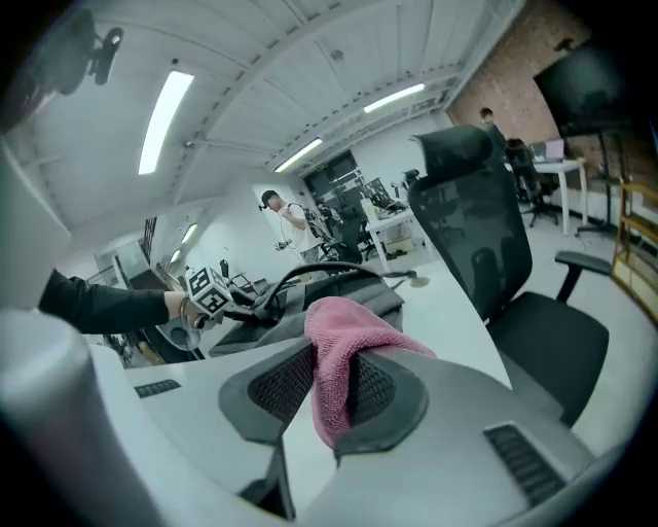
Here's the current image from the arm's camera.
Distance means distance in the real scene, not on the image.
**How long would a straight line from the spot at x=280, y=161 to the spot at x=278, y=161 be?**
approx 0.06m

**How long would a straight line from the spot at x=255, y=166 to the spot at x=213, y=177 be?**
approx 1.05m

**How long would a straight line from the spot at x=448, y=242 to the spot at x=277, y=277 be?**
approx 3.75m

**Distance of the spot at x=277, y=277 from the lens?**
3.77m from the camera.

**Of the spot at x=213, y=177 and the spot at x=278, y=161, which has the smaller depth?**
That would be the spot at x=213, y=177.

